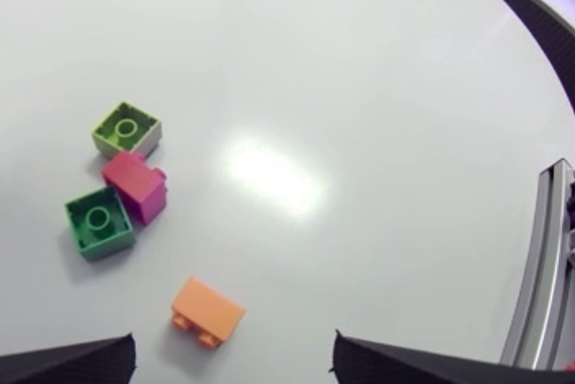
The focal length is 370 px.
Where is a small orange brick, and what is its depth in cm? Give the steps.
Pixel: (208, 311)
Endpoints: (177, 296), (231, 332)
Size in pixels = √((231 − 177)² + (332 − 296)²) = 65 px
Physical size ≈ 3.1 cm
Depth = focal length × physical size / size in pixels = 370 × 3.1 / 65 = 17.6 cm
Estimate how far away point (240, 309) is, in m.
0.177
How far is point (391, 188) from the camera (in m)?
0.245
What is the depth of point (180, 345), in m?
0.198
